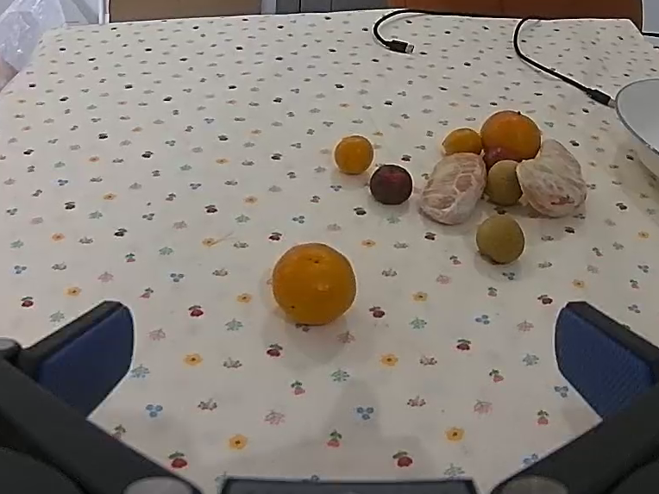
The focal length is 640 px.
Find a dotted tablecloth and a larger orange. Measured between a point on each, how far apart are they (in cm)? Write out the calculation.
Dotted tablecloth: pixel (148, 184), depth ~ 39.7 cm
Larger orange: pixel (511, 134), depth ~ 43.0 cm
Difference in the image plane ~ 24.1 cm
Depth difference = 43.0 - 39.7 = 3.3 cm
Straight-line distance = sqrt(difference in the image plane**2 + depth difference**2) = sqrt(24.1**2 + 3.3**2) = 24.3 cm
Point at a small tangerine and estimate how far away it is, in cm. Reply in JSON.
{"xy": [353, 155], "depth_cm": 41.5}
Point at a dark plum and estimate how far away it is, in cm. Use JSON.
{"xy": [390, 184], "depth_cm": 39.0}
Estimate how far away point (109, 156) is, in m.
0.420
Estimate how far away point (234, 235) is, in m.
0.358
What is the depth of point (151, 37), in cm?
62.6
